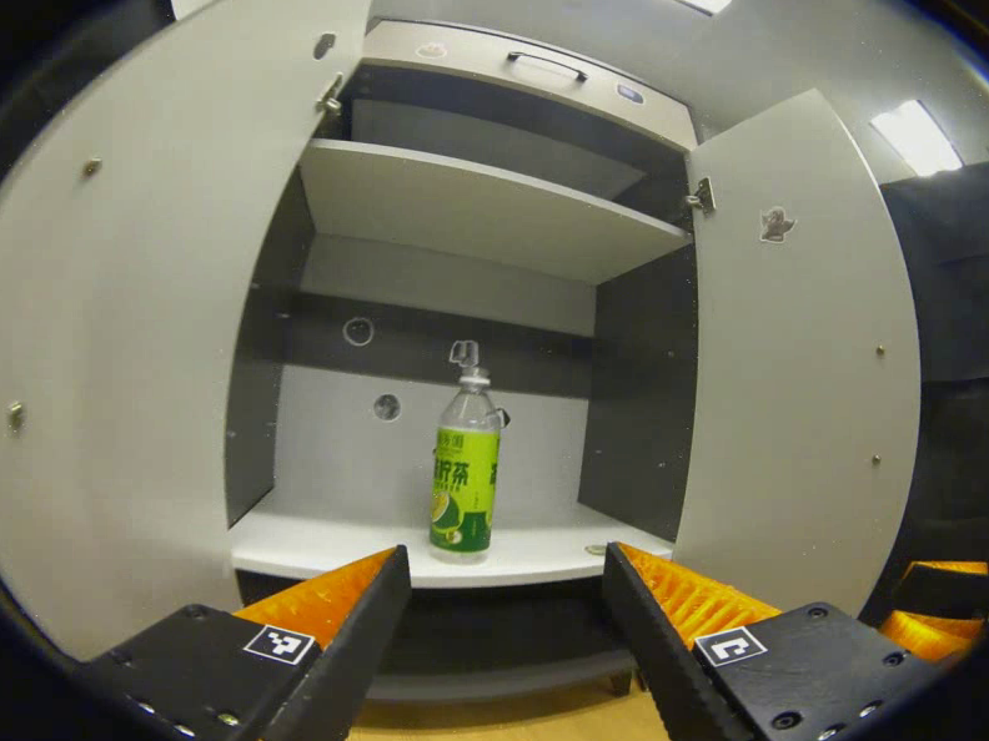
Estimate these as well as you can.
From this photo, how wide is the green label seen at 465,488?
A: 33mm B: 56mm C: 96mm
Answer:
B
